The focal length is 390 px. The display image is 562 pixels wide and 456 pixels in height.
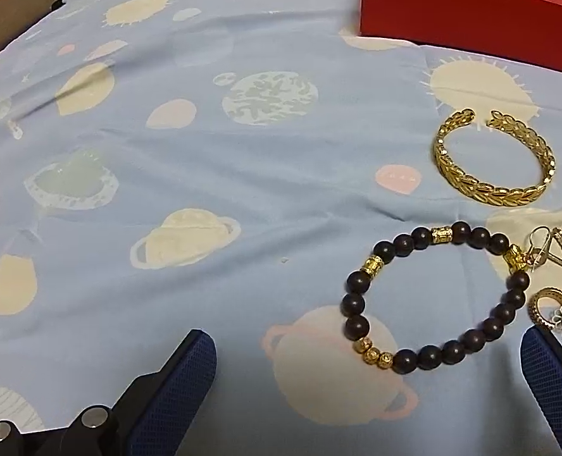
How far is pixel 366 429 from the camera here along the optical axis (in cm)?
10.6

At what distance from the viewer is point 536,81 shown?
0.623 ft

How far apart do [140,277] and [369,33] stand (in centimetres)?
19.7

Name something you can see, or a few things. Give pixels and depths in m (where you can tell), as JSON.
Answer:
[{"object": "red box", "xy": [502, 4], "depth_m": 0.178}, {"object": "gold bangle", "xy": [492, 162]}, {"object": "dark beaded bracelet", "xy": [435, 298]}]

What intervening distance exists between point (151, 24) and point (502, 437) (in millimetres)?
346

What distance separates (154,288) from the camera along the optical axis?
14.3 cm

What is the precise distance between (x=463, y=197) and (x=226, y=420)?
0.410 ft

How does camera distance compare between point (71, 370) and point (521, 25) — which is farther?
point (521, 25)

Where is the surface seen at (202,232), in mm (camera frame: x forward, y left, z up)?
(156, 32, -2)

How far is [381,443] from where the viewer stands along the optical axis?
0.10 metres

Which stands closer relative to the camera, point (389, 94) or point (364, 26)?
point (389, 94)

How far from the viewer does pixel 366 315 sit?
0.13 metres

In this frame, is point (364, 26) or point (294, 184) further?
point (364, 26)

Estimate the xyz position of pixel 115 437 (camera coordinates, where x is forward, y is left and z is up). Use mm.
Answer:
(71, 38, -44)

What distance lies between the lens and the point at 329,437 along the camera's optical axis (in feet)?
0.35

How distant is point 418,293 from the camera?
0.423ft

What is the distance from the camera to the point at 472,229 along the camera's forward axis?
0.461 feet

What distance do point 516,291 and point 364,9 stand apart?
0.617 feet
